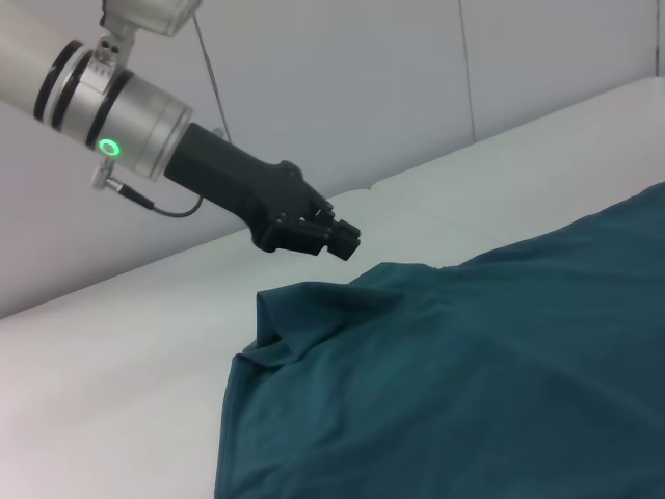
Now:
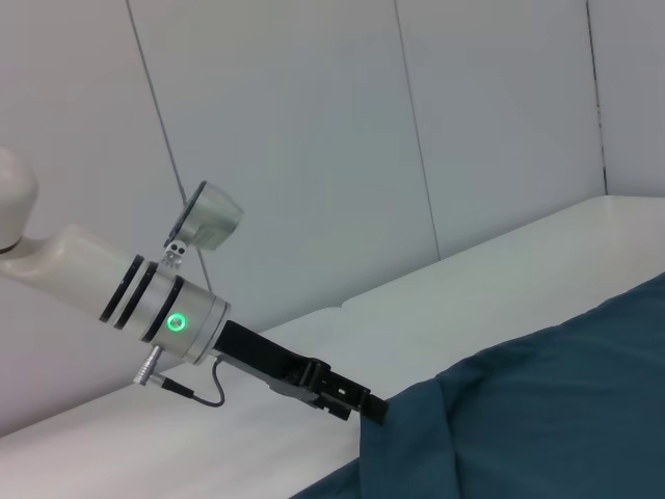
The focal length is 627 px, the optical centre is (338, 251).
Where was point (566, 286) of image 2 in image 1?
[607, 172]
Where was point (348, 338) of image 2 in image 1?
[377, 220]
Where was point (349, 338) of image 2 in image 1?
[379, 220]
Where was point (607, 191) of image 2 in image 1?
[658, 72]
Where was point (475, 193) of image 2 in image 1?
[517, 72]
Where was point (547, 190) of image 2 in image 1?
[594, 70]
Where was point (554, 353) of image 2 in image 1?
[589, 240]
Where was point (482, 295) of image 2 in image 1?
[517, 180]
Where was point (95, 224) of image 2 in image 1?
hidden
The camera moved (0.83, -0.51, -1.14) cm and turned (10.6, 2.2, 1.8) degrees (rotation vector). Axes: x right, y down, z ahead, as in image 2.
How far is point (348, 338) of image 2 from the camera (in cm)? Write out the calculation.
Same point in image 1: (377, 220)
Lens distortion: small
Corrected for the turn = (377, 220) rotated by (-10.6, -2.2, -1.8) degrees = (354, 336)
Parallax in x = 354 − 348 = 6 px, too small to triangulate
Estimated depth ≈ 82.0 cm
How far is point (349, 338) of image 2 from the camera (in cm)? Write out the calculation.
Same point in image 1: (379, 220)
Lens distortion: small
Corrected for the turn = (379, 220) rotated by (-10.6, -2.2, -1.8) degrees = (356, 336)
Parallax in x = 356 − 349 = 7 px, too small to triangulate
Estimated depth ≈ 81.9 cm
